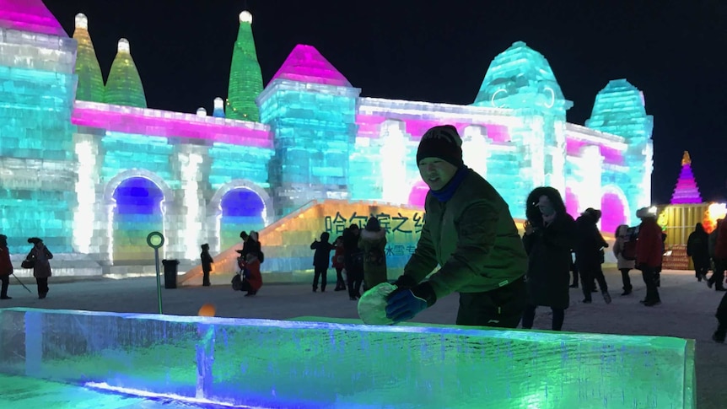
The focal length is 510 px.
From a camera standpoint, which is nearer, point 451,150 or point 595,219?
point 451,150

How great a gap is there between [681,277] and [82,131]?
17.8 meters

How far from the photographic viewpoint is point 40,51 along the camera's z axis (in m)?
14.8

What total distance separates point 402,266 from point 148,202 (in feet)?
29.1

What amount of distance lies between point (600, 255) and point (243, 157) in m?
13.2

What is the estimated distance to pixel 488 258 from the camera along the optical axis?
210cm

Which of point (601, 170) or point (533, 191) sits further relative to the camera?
point (601, 170)

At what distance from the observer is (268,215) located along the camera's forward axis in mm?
18281

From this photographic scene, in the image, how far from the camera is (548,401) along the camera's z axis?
164 centimetres

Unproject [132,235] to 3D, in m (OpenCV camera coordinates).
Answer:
(-7.39, 1.00, 16.38)

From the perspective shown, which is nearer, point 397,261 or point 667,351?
point 667,351

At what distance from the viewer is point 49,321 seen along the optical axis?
2961 mm

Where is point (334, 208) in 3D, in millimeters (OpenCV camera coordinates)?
(-759, 110, 13320)

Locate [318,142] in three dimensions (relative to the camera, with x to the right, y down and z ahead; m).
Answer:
(-1.63, -2.25, 18.44)

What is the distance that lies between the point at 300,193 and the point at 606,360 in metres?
16.6

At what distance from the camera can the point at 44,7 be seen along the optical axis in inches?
603

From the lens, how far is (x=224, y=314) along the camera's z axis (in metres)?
6.88

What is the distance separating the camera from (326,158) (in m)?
18.5

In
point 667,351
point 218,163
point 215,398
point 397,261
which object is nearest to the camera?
point 667,351

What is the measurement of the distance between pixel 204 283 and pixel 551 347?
449 inches

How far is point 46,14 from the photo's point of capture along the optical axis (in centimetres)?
1522

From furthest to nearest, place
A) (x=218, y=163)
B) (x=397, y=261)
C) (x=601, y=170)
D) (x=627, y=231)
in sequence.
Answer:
(x=601, y=170)
(x=218, y=163)
(x=397, y=261)
(x=627, y=231)

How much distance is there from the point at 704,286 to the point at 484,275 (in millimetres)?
10475
